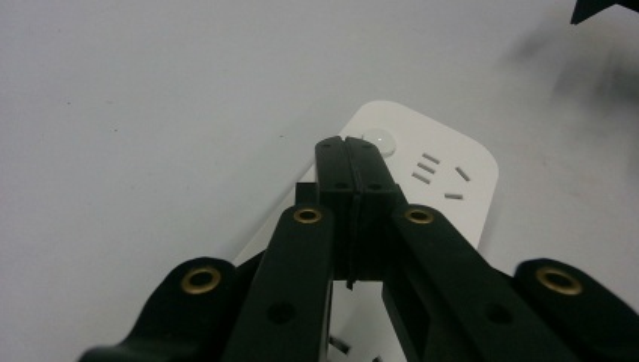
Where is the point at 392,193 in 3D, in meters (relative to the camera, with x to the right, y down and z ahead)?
(0.018, 0.003, 0.081)

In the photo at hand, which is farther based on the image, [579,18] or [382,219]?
[579,18]

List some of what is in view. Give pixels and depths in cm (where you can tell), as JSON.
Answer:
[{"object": "power strip", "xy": [451, 169], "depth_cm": 13.8}, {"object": "round button", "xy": [380, 141]}]

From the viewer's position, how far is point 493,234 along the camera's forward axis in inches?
6.19

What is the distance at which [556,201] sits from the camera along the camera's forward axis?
17.5 cm

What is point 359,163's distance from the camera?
95mm

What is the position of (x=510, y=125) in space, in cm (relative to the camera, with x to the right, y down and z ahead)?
(12.4, -3.5, 21.0)

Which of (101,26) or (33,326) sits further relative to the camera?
(101,26)

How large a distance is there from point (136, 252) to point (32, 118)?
0.336 feet

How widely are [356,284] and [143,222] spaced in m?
0.099

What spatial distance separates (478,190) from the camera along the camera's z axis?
0.132 meters

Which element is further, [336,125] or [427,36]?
[427,36]

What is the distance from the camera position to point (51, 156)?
0.155 meters

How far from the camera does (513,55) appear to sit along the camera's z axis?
26.5 centimetres

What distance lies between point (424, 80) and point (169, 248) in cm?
19.3

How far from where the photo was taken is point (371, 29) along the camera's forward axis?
0.264m

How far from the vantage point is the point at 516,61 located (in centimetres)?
26.1
